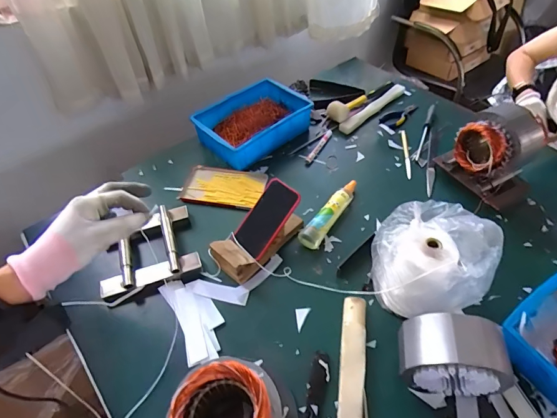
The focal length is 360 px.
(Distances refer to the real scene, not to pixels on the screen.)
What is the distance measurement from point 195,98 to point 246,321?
0.925m

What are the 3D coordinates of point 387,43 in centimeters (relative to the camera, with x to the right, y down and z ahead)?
(54.1, -81.9, 177.3)

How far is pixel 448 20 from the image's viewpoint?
5.127 ft

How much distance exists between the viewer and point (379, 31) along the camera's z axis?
173.1cm

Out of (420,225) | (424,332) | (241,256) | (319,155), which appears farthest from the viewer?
(319,155)

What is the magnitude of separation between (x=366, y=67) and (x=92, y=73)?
34.16 inches

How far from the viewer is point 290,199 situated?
714 millimetres

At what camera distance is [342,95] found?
108.5 cm

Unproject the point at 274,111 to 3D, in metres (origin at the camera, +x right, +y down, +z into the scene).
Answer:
(-0.012, -0.273, 1.005)

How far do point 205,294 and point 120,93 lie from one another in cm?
74.1

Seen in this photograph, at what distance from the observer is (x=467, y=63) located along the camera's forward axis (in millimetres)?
1725

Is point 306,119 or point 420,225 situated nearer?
point 420,225

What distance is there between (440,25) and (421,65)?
205mm

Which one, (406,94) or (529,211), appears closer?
(529,211)

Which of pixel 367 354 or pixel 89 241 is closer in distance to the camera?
pixel 89 241

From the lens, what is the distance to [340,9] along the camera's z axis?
1301 mm

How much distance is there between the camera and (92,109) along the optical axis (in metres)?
1.117

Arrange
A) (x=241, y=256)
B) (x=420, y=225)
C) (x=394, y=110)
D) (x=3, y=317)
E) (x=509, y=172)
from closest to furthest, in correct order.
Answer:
(x=3, y=317)
(x=420, y=225)
(x=241, y=256)
(x=509, y=172)
(x=394, y=110)

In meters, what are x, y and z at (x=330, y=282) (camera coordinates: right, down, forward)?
(0.104, 0.147, 0.711)

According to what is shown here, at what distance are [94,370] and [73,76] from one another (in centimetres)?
79.8

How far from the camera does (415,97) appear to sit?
3.605ft

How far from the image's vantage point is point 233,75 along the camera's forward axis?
1.335 meters

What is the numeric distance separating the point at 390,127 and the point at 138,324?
816mm
